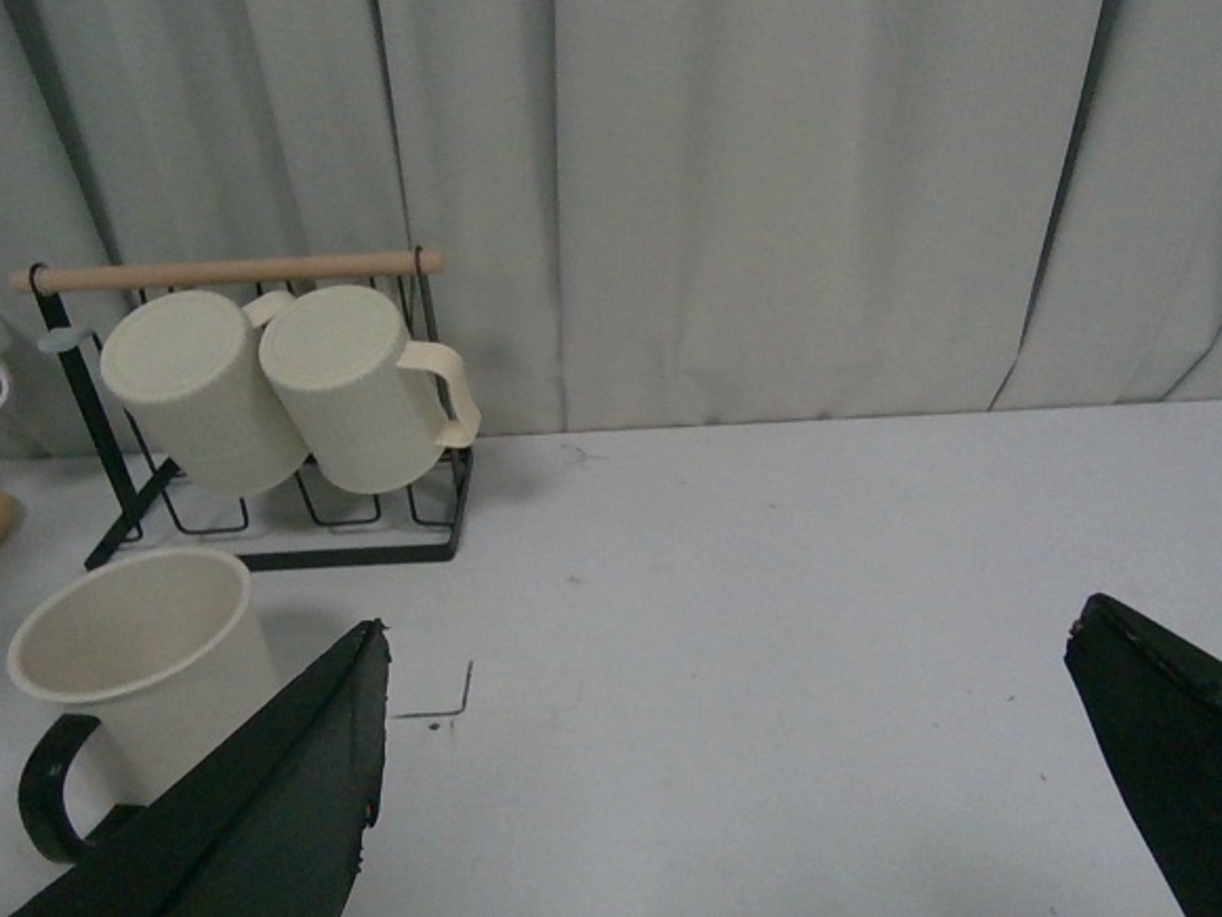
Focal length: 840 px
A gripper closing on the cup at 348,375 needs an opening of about 8.2 centimeters.
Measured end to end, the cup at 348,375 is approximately 11.7 centimeters.
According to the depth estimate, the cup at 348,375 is 42.3 centimeters from the camera.
